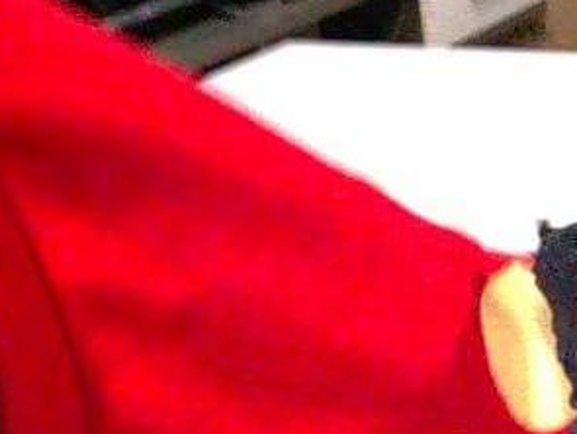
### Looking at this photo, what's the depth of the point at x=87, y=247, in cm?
I'd say 10.4cm.

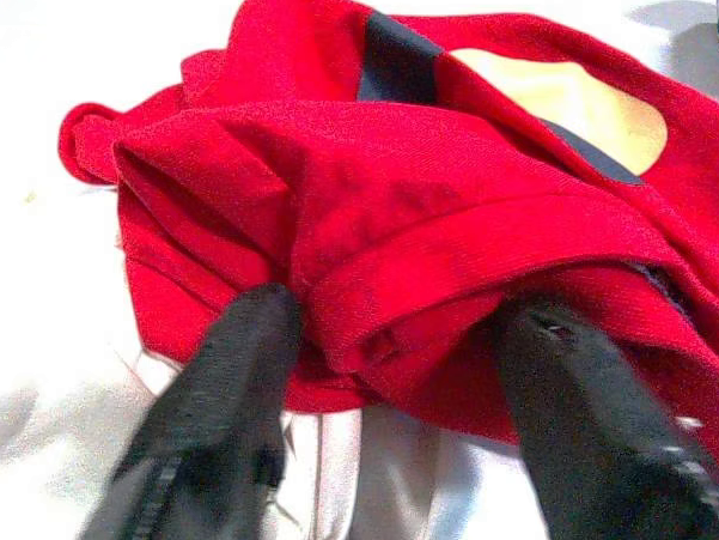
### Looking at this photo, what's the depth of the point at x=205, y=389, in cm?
I'd say 6.6cm.

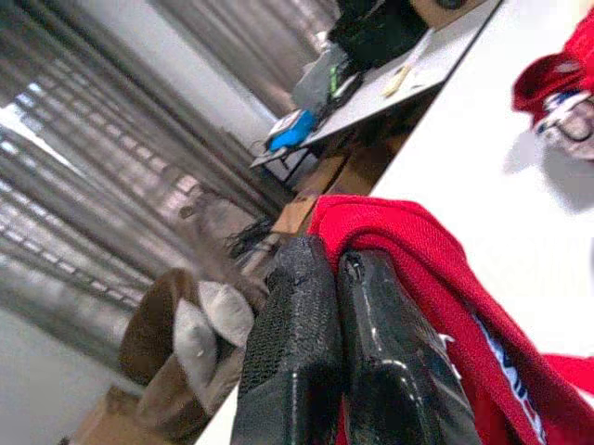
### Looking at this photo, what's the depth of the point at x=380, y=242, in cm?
I'd say 9.4cm.

